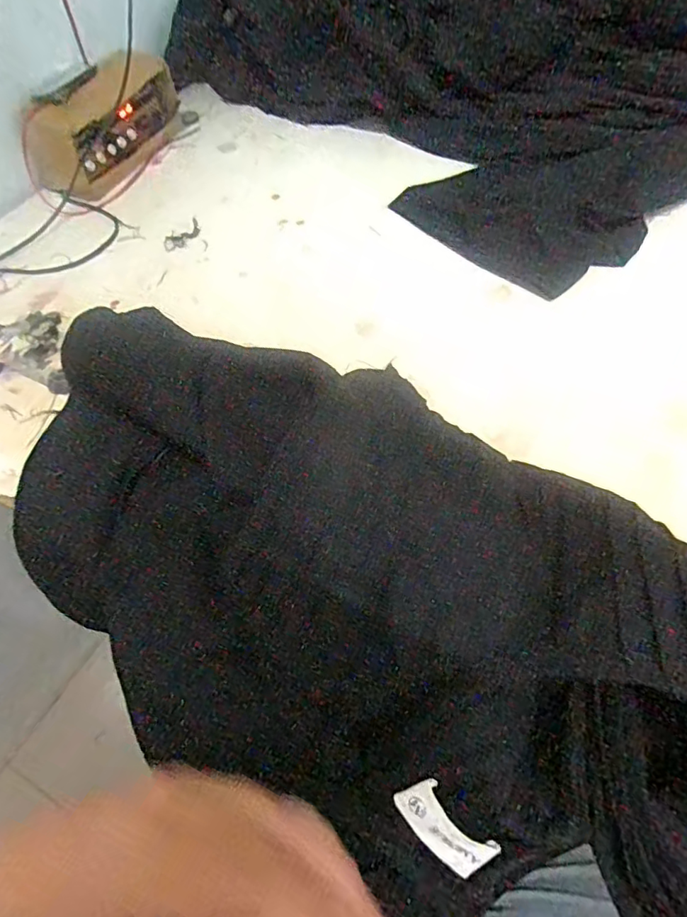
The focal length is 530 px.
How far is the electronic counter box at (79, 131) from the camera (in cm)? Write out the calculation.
Edges: (28, 170), (175, 87)
Physical span: about 19.5 cm
Span in pixels = sqrt((175 - 28)^2 + (170 - 87)^2) = 169 px
Distance = focal length * physical span / span in pixels = 530 * 19.5 / 169 = 61.2 cm
